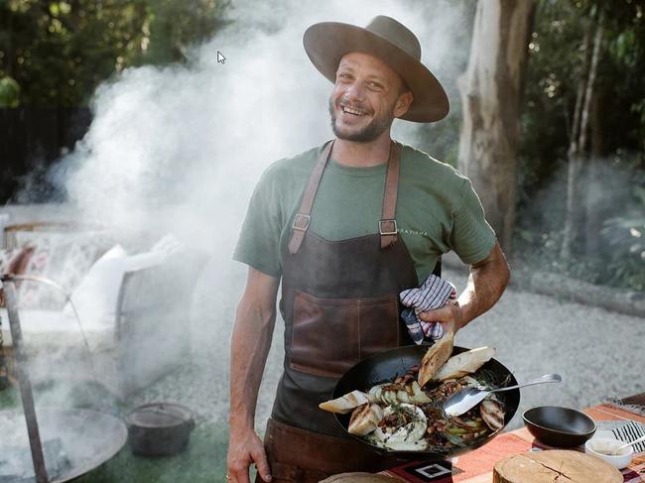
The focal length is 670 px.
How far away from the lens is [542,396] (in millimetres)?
5406

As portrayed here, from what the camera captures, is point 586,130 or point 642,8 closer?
point 642,8

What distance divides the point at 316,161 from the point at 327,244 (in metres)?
0.31

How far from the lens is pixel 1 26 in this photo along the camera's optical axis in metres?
19.5

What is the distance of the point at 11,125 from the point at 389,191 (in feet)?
52.3

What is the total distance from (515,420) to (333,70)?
3556 mm

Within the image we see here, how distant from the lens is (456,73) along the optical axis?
36.8ft

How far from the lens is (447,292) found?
2127mm

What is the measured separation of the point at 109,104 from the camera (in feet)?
29.0

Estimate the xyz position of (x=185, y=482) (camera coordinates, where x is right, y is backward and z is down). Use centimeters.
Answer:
(-82, -400, 143)

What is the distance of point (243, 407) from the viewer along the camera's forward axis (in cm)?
226

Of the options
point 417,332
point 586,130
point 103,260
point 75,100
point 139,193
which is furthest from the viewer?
point 75,100

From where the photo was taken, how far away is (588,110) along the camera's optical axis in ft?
31.8

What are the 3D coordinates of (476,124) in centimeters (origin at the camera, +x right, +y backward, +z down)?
(190, -829, -144)

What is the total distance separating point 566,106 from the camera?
35.8 feet

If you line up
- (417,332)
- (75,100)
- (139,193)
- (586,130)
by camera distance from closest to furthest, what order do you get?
1. (417,332)
2. (586,130)
3. (139,193)
4. (75,100)

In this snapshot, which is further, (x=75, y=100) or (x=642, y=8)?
(x=75, y=100)

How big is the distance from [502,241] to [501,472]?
738 centimetres

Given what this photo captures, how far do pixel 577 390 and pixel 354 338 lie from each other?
13.3 ft

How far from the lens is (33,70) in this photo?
64.0 ft

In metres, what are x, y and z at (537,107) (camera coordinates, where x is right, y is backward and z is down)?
(3.65, -11.42, -2.28)

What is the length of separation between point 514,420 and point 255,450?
3395 millimetres

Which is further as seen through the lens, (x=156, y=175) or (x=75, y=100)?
(x=75, y=100)
